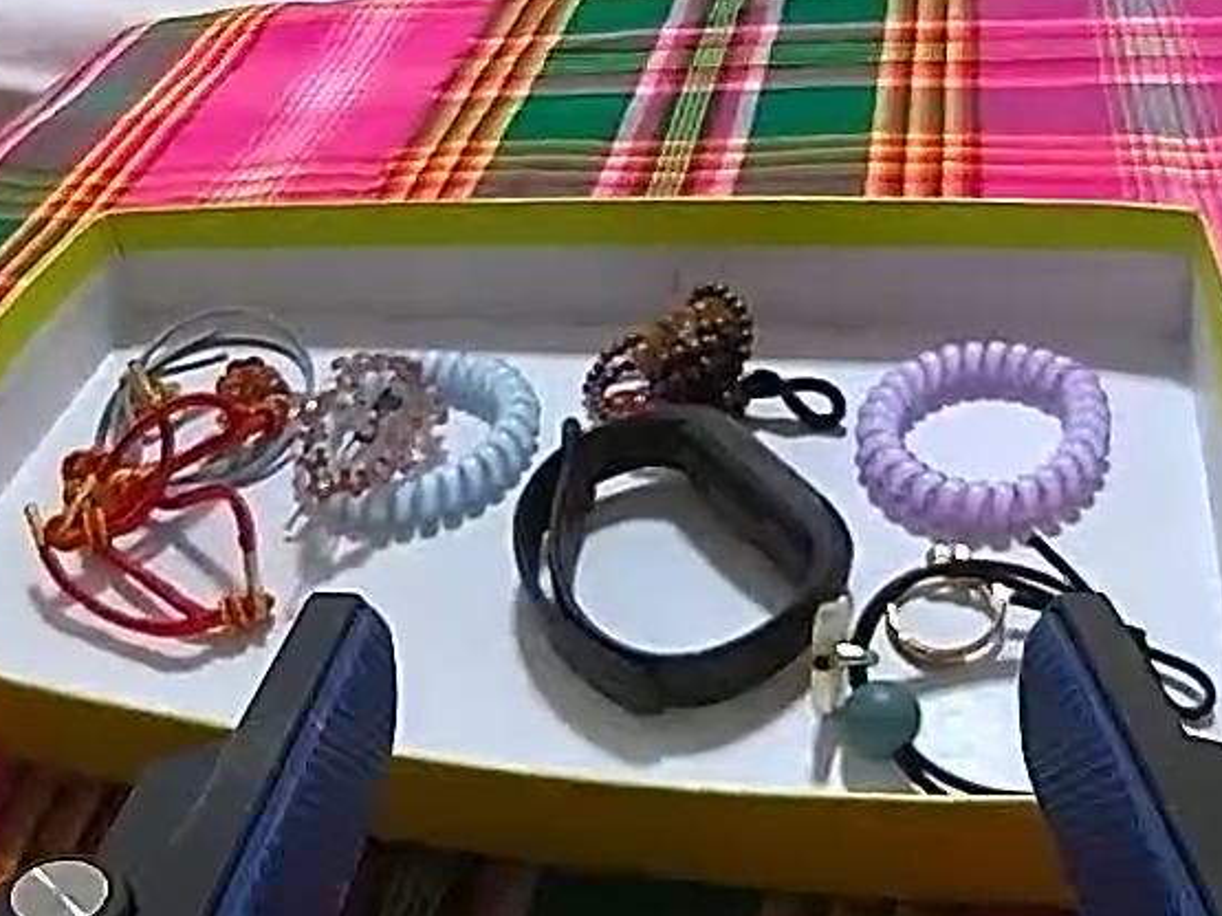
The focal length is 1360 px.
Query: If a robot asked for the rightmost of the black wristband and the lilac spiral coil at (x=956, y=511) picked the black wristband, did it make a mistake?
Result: yes
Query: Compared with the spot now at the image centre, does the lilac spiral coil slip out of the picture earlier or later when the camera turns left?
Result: earlier
